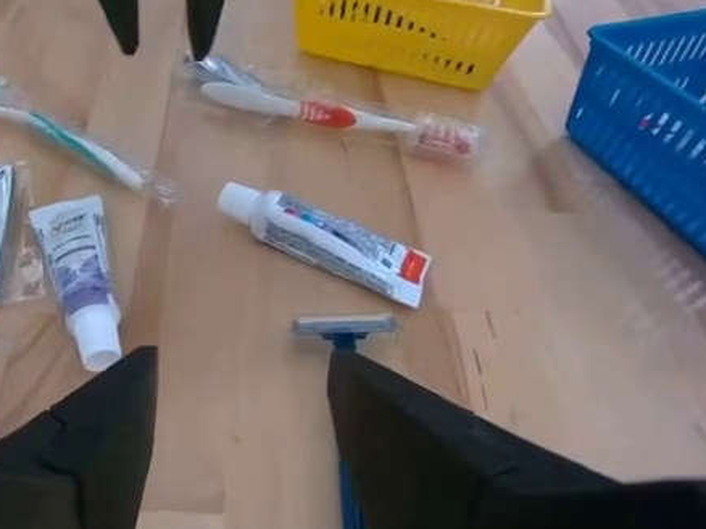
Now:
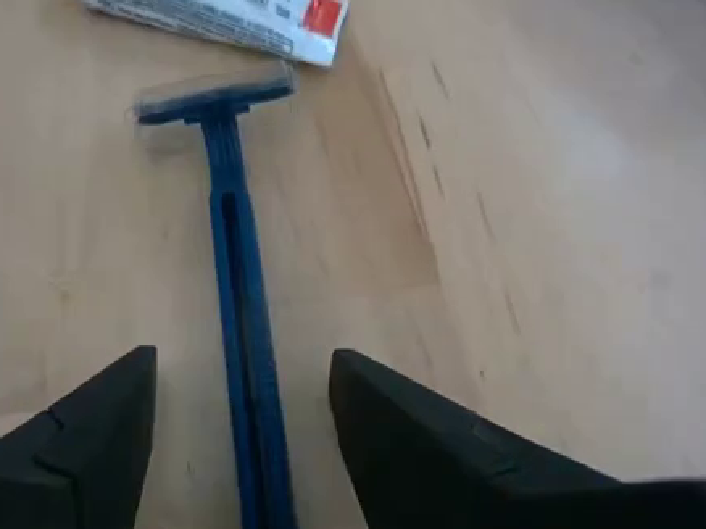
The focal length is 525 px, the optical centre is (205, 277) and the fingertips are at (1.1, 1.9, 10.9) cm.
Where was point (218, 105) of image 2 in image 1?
[345, 334]
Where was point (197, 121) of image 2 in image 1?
[330, 339]
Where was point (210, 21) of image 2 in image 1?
[339, 266]
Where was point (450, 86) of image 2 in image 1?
[498, 331]
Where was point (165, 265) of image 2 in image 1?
[302, 430]
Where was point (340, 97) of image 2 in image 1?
[422, 329]
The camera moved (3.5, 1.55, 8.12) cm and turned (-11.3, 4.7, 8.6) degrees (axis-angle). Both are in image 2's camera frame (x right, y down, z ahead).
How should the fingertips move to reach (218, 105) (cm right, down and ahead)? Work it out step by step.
Same point in image 1: (345, 334)
Lens distortion: small
Corrected for the turn = (345, 334) rotated by (11.3, -4.7, -8.6) degrees = (299, 212)
Parallax in y = 212 − 105 = 107 px
Pixels from centre = 212 − 277 = -65 px
Depth = (focal length × move down − pixels from centre × move ahead) / parallax = (525 × 1.55 − (-65) × 8.12) / 107 = (813.75 − (-527.8)) / 107 = 1341.55 / 107 = 12.5 cm
Right of the camera = (x − centre x) × depth / focal length = (218 − 205) × 12.5 / 525 = 0.3 cm
Down from the camera = (y − centre y) × depth / focal length = (105 − 277) × 12.5 / 525 = -4.1 cm
Offset = (right, down, depth) − fingertips = (0.3, -4.1, 12.5) − (1.1, 1.9, 10.9) = (-0.8, -6.0, 1.6) cm
Is that point where the fingertips would close? no
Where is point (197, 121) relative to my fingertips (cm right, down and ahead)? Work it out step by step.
Same point in image 1: (330, 339)
Lens distortion: small
Corrected for the turn = (330, 339) rotated by (11.3, -4.7, -8.6) degrees = (285, 219)
Parallax in y = 219 − 121 = 98 px
Pixels from centre = 219 − 277 = -58 px
Depth = (focal length × move down − pixels from centre × move ahead) / parallax = (525 × 1.55 − (-58) × 8.12) / 98 = (813.75 − (-470.96)) / 98 = 1284.71 / 98 = 13.1 cm
Right of the camera = (x − centre x) × depth / focal length = (197 − 205) × 13.1 / 525 = -0.2 cm
Down from the camera = (y − centre y) × depth / focal length = (121 − 277) × 13.1 / 525 = -3.9 cm
Offset = (right, down, depth) − fingertips = (-0.2, -3.9, 13.1) − (1.1, 1.9, 10.9) = (-1.3, -5.8, 2.2) cm
Is that point where the fingertips would close? no
